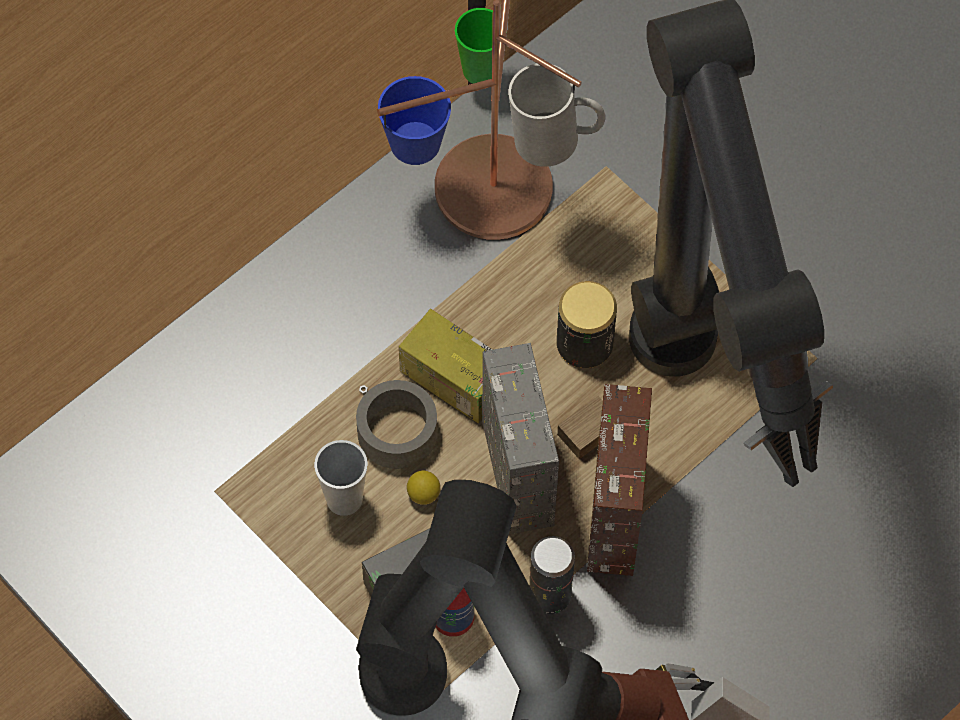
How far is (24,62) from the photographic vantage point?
4700 mm

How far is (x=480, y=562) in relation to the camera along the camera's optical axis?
2.920 meters

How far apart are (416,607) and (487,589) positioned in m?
0.178

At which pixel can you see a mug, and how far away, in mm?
(547, 116), 3367 mm

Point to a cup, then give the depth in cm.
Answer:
(342, 475), 352.2 cm

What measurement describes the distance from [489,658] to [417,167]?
703 mm

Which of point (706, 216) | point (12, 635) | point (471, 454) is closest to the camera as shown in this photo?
point (706, 216)

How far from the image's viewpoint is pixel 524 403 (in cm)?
337.0

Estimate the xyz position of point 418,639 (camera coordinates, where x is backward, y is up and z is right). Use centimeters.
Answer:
(-323.3, -32.4, -7.1)

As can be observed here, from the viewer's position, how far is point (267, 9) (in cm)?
474.8

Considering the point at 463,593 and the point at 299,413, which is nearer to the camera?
the point at 463,593

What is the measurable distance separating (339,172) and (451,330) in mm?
1104

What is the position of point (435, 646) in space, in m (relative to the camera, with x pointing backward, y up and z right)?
(-3.412, -0.350, -0.054)

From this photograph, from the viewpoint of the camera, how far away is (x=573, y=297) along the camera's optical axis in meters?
3.538

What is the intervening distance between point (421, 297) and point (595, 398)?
0.278 meters

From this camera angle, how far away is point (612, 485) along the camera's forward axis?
3.315 meters

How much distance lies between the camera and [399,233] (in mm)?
3705

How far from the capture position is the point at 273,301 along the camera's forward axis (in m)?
3.660

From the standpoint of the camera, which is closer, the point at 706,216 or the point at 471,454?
the point at 706,216
